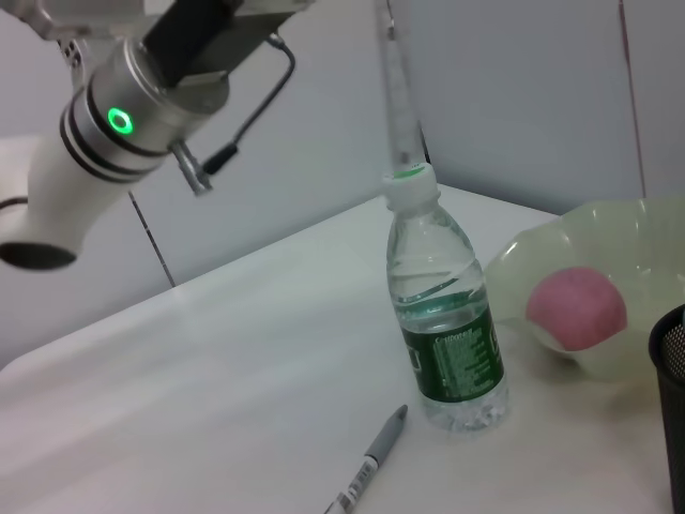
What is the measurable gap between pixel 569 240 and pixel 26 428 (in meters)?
0.518

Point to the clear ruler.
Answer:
[398,96]

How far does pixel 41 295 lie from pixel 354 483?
53.7 cm

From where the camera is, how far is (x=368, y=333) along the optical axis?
1.923 ft

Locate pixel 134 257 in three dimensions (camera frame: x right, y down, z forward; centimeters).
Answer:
(-26.8, -0.1, 81.2)

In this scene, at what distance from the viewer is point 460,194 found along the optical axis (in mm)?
842

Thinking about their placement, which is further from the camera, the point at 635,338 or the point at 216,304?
the point at 216,304

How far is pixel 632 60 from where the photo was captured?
538mm

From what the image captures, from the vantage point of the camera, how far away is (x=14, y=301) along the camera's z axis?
0.768m

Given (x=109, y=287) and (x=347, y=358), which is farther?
(x=109, y=287)

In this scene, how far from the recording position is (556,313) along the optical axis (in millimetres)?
441

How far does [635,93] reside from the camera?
1.808 feet

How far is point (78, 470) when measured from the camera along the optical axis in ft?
1.707

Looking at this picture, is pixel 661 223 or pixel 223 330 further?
pixel 223 330

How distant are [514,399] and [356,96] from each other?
538mm

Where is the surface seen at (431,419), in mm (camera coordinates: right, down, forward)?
(56, 110, 444)

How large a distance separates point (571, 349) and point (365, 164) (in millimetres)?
526

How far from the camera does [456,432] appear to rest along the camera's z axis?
1.423 ft
